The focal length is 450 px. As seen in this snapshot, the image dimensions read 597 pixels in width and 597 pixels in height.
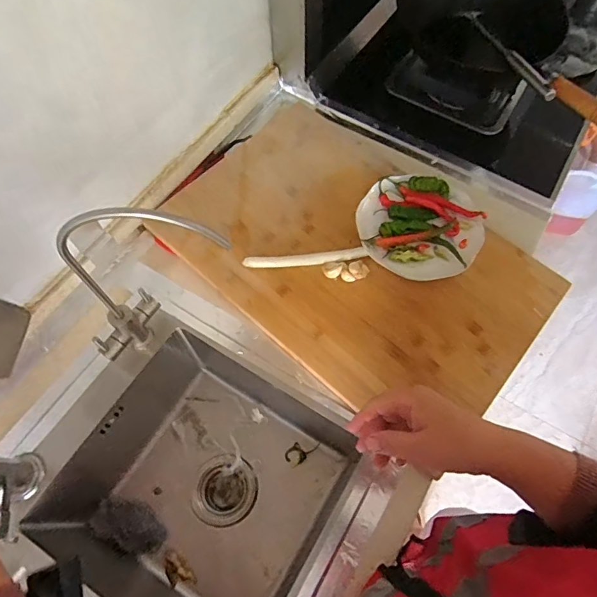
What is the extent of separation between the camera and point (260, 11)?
74.8 cm

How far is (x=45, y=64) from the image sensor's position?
499 millimetres

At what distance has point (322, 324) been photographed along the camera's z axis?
673 millimetres

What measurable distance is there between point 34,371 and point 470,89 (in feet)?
2.925

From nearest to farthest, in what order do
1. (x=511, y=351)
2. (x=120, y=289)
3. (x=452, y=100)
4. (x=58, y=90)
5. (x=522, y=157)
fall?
(x=58, y=90)
(x=511, y=351)
(x=120, y=289)
(x=452, y=100)
(x=522, y=157)

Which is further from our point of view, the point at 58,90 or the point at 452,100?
the point at 452,100

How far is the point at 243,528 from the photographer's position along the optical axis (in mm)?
751

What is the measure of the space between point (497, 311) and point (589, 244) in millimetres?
1139

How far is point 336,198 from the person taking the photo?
76.0 cm

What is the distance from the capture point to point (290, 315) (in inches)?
26.82

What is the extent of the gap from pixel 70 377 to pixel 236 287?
0.274 m

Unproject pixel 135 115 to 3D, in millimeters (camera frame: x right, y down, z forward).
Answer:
(-233, -264, 656)

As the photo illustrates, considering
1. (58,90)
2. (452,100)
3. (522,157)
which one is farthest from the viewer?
(522,157)

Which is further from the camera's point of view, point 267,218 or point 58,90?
point 267,218

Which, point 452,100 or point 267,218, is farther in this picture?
point 452,100

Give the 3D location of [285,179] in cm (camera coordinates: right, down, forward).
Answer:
(-1.9, -20.5, 77.1)

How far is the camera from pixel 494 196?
798 millimetres

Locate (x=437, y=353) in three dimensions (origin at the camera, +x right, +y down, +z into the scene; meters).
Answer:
(0.205, 0.080, 0.650)

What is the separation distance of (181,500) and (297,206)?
0.525 meters

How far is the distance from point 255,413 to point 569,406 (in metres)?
1.047

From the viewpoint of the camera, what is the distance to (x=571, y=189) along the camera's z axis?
56.25 inches

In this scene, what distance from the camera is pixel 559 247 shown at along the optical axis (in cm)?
157.5

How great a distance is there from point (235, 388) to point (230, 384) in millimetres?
11
